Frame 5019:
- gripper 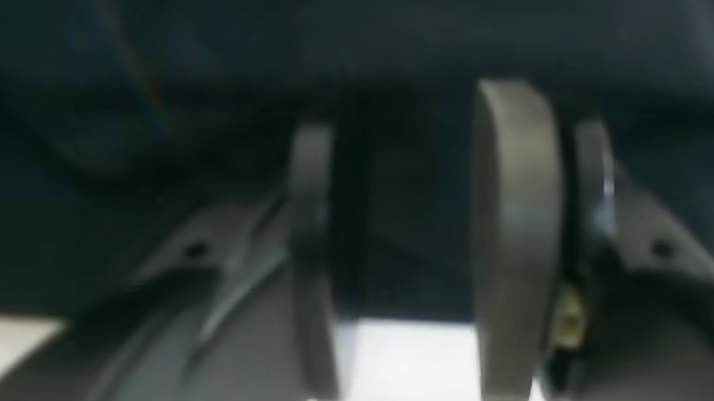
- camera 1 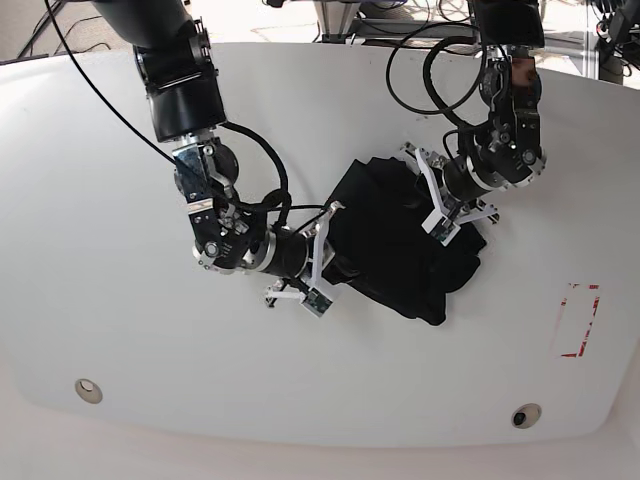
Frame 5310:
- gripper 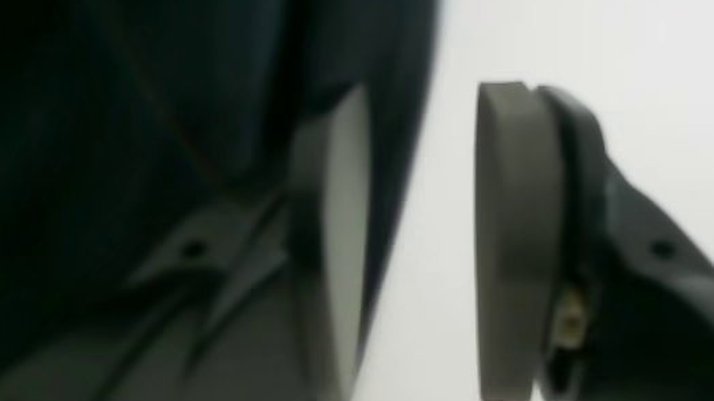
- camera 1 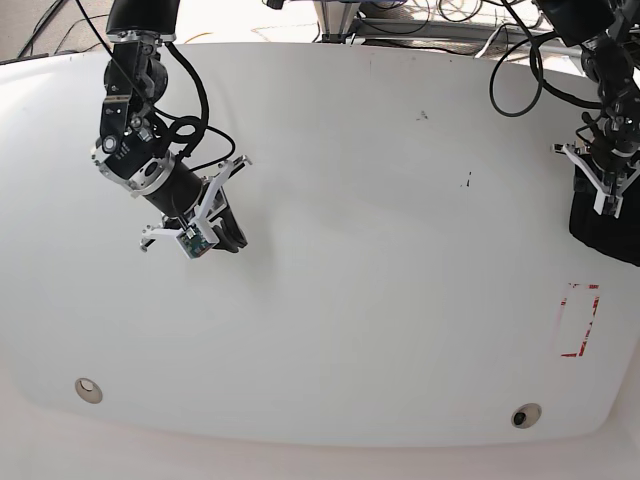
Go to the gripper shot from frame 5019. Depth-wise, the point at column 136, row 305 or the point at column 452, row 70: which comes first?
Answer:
The point at column 136, row 305
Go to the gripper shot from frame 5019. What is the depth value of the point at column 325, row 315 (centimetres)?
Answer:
9.5cm
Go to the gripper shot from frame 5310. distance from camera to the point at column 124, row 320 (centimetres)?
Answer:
7.6cm
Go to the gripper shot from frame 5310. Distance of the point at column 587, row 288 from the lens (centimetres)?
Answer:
8.6cm
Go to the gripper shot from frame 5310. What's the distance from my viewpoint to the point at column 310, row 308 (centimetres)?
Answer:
9.4cm
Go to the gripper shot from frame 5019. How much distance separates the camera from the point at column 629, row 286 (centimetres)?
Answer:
8.0cm
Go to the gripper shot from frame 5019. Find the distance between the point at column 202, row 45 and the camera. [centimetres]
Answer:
12.6cm
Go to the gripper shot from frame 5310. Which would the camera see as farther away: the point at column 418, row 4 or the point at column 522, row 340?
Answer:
The point at column 418, row 4
